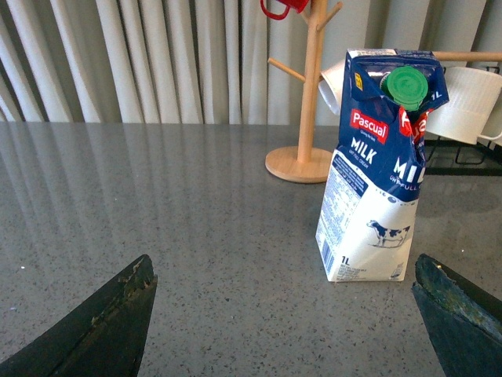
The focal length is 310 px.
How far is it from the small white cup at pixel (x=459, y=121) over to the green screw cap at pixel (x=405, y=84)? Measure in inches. 11.4 inches
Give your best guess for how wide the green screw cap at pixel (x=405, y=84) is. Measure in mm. 29 millimeters
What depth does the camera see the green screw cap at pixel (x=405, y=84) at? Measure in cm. 22.3 centimeters
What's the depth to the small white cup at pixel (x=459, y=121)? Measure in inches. 17.5 inches
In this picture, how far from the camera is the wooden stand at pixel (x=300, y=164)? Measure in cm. 50.6 centimeters
